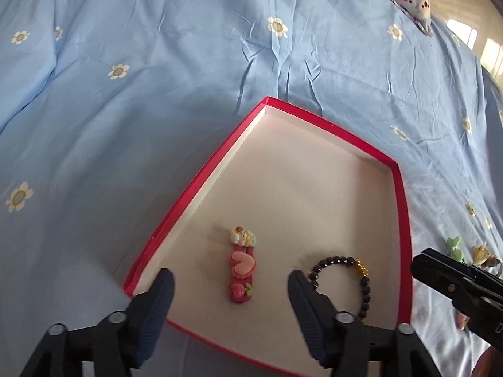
how wide would u say the pink hair clip near (x=242, y=259) is
0.7 in
the depth at the light blue bedsheet near (x=88, y=153)?
Options: 14.7 in | 9.0 in
9.0 in
